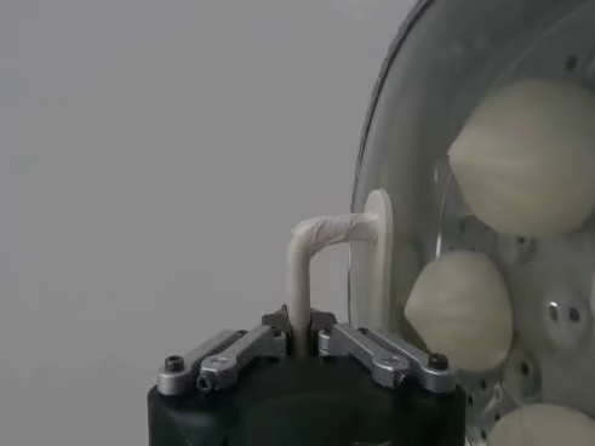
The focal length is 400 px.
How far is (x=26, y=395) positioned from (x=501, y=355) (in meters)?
0.55

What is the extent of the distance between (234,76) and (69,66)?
0.20m

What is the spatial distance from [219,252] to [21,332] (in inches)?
10.81

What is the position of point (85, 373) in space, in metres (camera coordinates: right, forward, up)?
(-0.273, 0.493, -0.194)

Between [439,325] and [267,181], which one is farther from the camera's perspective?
[267,181]

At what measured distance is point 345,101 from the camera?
485 mm

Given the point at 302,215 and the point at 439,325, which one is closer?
the point at 439,325

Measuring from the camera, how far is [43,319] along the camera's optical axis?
48.3 cm

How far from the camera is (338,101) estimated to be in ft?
1.59

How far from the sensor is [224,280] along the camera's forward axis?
0.50m

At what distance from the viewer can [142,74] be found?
0.46 m

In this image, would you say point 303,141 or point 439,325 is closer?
point 439,325

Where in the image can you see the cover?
(417, 72)

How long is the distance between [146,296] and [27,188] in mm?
197

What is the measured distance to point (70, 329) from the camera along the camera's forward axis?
0.49 meters

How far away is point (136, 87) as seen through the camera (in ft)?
1.53

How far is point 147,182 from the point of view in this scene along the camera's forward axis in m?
0.48

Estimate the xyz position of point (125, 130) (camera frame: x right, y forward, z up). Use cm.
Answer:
(-20.9, 47.1, 11.2)
